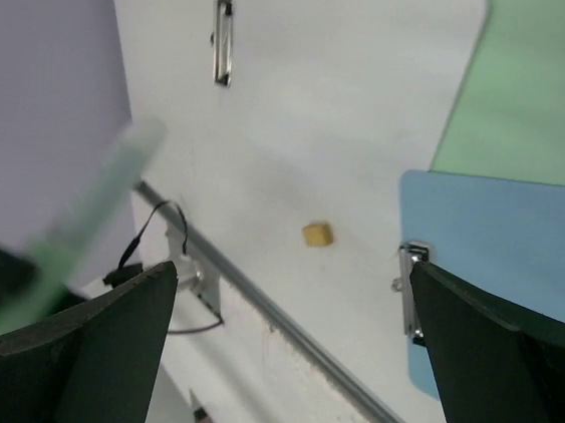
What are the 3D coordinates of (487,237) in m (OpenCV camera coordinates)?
(0.144, 0.018, 0.271)

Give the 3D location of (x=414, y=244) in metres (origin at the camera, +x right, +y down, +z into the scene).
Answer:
(0.109, 0.027, 0.322)

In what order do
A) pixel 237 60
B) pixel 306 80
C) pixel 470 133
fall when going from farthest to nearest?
pixel 237 60 → pixel 306 80 → pixel 470 133

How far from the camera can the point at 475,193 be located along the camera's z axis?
0.882 ft

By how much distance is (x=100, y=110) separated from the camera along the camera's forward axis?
0.801m

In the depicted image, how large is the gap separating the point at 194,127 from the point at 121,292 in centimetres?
50.5

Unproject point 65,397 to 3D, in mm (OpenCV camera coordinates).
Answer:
(-43, 37, 80)

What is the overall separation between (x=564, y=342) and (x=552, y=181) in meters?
0.198

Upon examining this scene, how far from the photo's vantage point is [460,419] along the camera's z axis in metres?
0.105

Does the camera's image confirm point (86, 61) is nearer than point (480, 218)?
No

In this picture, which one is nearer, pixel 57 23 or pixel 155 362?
pixel 155 362

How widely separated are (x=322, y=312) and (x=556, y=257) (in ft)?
0.898

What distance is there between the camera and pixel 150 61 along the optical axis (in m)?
0.643

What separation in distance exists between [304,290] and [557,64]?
1.142 ft

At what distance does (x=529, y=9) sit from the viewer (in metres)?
0.212

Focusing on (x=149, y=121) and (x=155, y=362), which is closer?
(x=155, y=362)

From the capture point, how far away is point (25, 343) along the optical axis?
3.06 inches

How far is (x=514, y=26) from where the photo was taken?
0.722 feet

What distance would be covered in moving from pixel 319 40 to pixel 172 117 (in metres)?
0.365

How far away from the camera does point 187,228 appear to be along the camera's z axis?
71.8cm

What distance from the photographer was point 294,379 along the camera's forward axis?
56.0 cm

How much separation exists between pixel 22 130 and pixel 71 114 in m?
0.088

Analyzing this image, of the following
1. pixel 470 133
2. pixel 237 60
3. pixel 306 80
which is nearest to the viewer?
pixel 470 133
